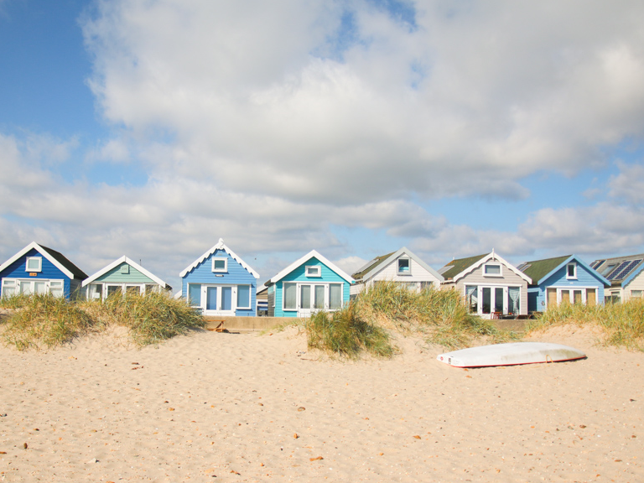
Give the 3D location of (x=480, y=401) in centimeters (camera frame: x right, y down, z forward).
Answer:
(312, 318, 993)

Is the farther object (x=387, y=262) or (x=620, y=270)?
(x=620, y=270)

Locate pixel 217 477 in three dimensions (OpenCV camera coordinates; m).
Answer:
(-1.29, 2.91, 5.89)

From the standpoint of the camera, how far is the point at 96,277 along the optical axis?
2785 cm

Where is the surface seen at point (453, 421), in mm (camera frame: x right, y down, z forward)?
(2261, 3133, 8643)

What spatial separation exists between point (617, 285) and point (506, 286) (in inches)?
372

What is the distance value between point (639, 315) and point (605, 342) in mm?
1850

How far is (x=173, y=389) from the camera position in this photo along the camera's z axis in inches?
381

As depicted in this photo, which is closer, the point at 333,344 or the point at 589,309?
the point at 333,344

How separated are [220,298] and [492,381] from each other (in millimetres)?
19258

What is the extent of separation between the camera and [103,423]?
7546mm

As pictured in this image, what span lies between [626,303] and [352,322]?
1018 centimetres

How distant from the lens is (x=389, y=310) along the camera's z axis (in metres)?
15.4

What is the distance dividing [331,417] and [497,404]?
3436 millimetres

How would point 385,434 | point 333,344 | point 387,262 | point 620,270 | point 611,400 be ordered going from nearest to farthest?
point 385,434, point 611,400, point 333,344, point 387,262, point 620,270

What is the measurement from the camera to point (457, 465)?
6706mm

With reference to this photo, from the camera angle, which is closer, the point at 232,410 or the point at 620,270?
the point at 232,410

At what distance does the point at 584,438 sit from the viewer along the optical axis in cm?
800

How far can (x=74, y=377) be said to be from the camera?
1022 centimetres

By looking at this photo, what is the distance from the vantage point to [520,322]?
67.3ft

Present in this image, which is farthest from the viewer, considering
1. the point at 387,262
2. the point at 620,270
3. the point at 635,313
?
the point at 620,270

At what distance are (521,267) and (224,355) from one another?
103 ft

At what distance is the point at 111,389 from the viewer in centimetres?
946
